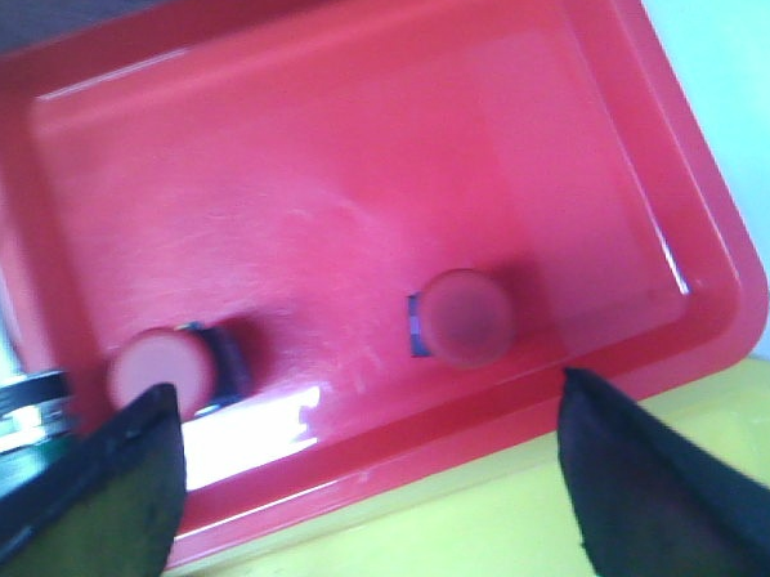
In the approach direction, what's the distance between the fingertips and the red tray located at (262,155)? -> 9.0 inches.
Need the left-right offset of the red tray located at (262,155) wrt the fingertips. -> 2.3 inches left.
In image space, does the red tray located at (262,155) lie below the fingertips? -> No.
